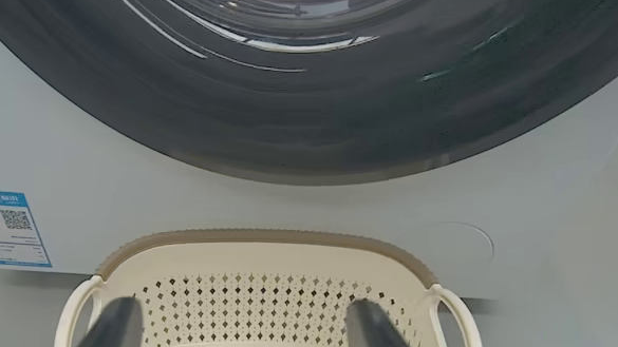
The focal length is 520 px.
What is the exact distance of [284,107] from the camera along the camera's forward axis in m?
0.353

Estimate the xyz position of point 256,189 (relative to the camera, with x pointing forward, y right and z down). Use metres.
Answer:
(0.446, -0.045, 0.015)

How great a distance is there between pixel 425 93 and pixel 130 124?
7.88 inches

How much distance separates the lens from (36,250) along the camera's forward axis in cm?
49.5

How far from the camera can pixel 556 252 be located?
0.666 meters

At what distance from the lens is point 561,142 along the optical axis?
0.427 meters

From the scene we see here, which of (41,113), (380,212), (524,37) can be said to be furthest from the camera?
(380,212)

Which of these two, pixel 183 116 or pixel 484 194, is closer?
pixel 183 116

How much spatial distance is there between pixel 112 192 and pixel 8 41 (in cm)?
16.2

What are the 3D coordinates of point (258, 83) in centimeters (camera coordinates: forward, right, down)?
(34.8, -3.3, -5.8)

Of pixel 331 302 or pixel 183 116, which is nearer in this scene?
pixel 183 116

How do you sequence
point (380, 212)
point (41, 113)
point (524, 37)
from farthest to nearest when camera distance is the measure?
point (380, 212) > point (41, 113) > point (524, 37)

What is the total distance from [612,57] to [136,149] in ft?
1.098

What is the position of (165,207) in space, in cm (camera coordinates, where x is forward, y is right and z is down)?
(45.7, -12.9, 3.1)

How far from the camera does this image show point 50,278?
0.540m

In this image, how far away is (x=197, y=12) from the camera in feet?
1.135

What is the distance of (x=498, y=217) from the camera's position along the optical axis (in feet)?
1.560

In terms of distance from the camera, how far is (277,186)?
1.460 ft

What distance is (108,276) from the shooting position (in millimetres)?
384

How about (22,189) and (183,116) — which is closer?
(183,116)

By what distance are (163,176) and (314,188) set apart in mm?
129

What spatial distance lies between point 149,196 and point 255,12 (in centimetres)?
18.8

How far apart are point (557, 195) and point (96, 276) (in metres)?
0.385
